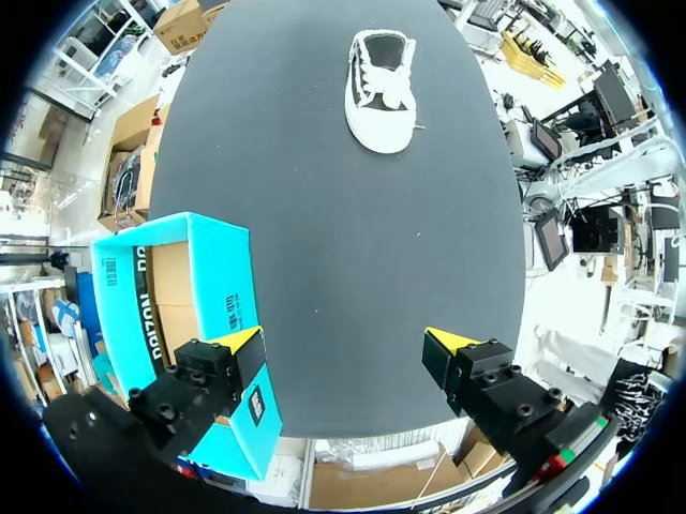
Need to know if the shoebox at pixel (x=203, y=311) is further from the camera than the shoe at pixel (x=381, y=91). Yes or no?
No
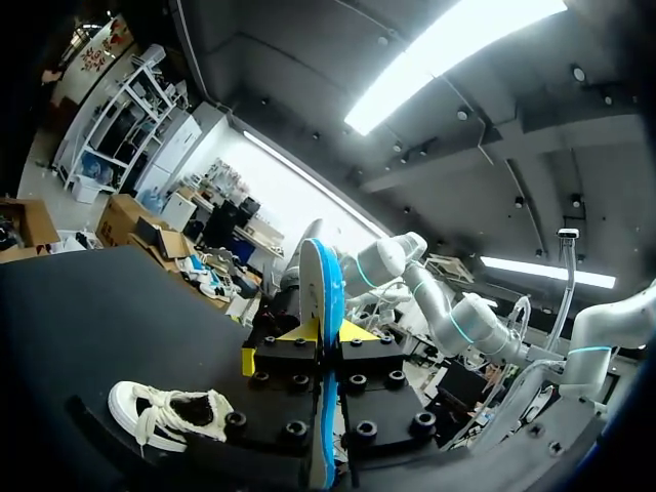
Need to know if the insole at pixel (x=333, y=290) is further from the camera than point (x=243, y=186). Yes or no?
No
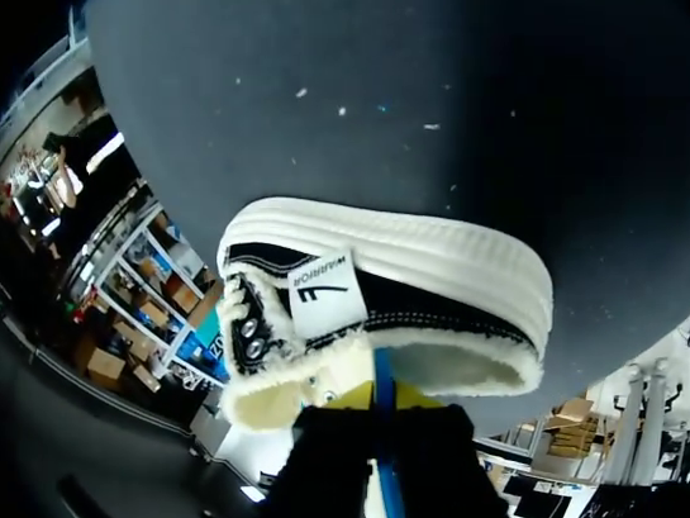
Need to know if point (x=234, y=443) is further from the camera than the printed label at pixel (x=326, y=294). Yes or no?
Yes
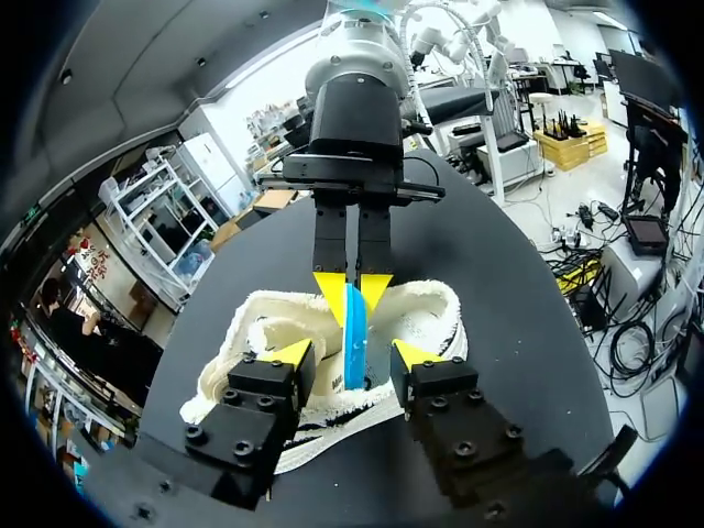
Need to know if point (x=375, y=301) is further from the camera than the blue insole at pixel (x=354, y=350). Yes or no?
Yes
